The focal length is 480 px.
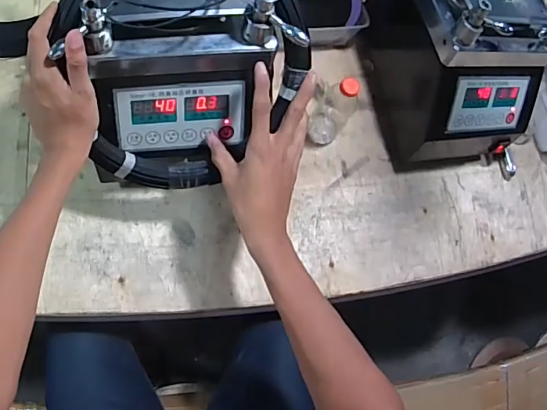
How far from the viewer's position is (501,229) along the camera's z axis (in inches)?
30.44

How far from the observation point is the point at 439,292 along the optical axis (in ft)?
4.618

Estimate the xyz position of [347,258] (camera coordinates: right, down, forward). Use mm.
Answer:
(111, 78, 703)

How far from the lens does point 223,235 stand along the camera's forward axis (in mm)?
673

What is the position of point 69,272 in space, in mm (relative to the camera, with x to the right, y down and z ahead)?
(-269, 97, 605)

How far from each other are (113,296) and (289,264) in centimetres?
25.4

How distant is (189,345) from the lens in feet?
4.051

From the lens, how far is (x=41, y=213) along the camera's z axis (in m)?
0.414

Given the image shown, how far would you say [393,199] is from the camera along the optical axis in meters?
0.741

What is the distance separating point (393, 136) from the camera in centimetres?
75.9

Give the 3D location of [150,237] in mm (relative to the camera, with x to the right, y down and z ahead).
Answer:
(-168, 45, 646)

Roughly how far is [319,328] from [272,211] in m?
0.133

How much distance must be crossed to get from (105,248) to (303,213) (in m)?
0.286

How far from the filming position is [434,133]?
0.662 metres

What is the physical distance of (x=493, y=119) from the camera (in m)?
0.679
